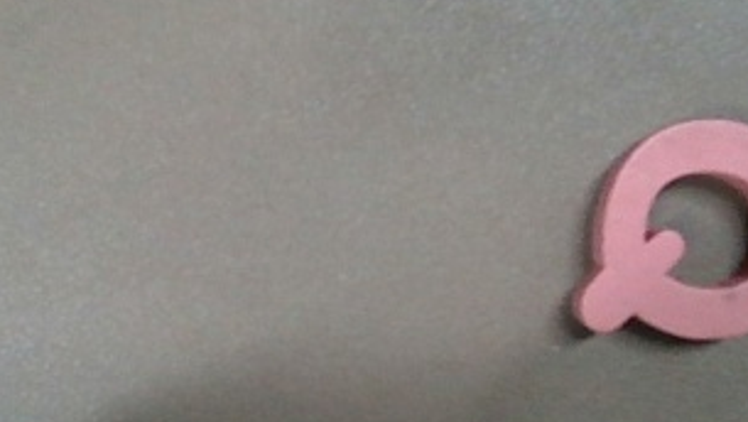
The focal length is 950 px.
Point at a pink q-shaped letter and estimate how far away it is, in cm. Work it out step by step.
Pixel: (629, 285)
Endpoints: (691, 340), (708, 122)
Size in the image = sqrt((708 - 691)^2 + (340 - 122)^2) = 219 px
True size ≈ 3.2 cm
Depth = focal length * true size / size in the image = 950 * 3.2 / 219 = 13.9 cm
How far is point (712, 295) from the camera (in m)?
0.140
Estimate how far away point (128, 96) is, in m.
0.150
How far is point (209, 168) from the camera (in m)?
0.150
